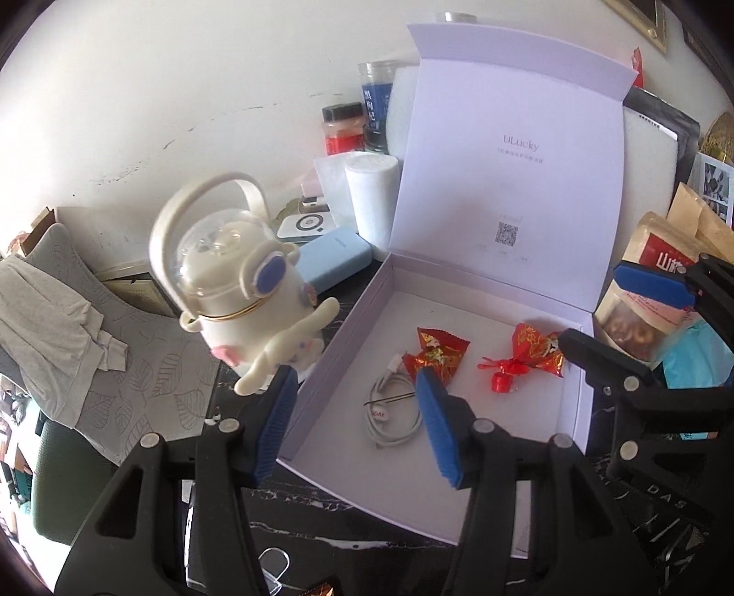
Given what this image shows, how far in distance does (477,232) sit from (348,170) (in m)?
0.150

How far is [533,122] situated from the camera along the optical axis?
18.7 cm

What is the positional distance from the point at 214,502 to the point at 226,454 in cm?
1.8

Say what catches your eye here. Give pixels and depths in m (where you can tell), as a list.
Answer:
- coiled white cable (395,413)
- blue power bank (335,259): 0.335 m
- cream cartoon water bottle (243,294)
- white tissue roll (372,197): 0.294 m
- open lilac box (508,423)
- cloth-draped chair (60,312)

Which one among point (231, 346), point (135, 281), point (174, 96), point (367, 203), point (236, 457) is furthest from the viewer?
point (135, 281)

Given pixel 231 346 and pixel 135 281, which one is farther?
pixel 135 281

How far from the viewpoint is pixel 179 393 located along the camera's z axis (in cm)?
56.4

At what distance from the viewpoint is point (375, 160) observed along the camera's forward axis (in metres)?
0.284

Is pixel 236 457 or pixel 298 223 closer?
pixel 236 457

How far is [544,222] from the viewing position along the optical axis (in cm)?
20.8

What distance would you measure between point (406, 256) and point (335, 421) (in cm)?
17.3

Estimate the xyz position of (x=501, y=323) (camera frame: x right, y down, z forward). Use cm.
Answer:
(15.5, 3.1, 27.4)

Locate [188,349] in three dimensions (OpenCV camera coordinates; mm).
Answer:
(-454, 148, 651)

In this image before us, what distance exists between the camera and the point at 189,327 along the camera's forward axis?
183 millimetres

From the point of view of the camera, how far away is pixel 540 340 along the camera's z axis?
0.215 m

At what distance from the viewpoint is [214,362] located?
621 mm

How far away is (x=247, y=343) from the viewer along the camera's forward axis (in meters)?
0.185

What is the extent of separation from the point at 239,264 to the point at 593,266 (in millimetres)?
292
